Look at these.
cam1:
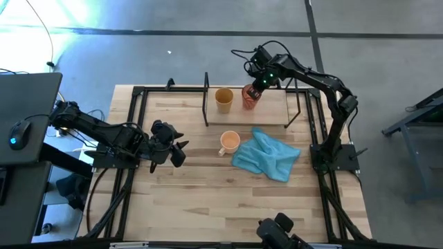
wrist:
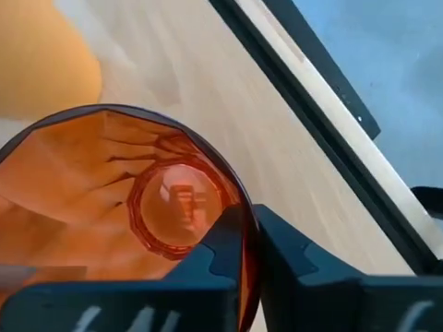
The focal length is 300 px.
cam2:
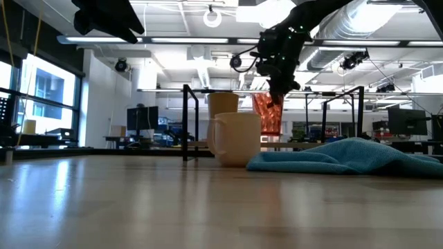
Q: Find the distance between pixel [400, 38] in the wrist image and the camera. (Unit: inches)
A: Pixel [400, 38] in the wrist image lies at roughly 44.5 inches from the camera.
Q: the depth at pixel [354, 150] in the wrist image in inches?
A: The distance from the camera to pixel [354, 150] in the wrist image is 8.7 inches.
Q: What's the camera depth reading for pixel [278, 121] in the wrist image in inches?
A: Pixel [278, 121] in the wrist image is at a depth of 8.6 inches.
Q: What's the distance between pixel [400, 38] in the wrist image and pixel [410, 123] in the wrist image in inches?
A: The real-world distance between pixel [400, 38] in the wrist image and pixel [410, 123] in the wrist image is approximately 12.9 inches.
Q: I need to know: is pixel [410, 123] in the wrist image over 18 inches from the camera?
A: yes
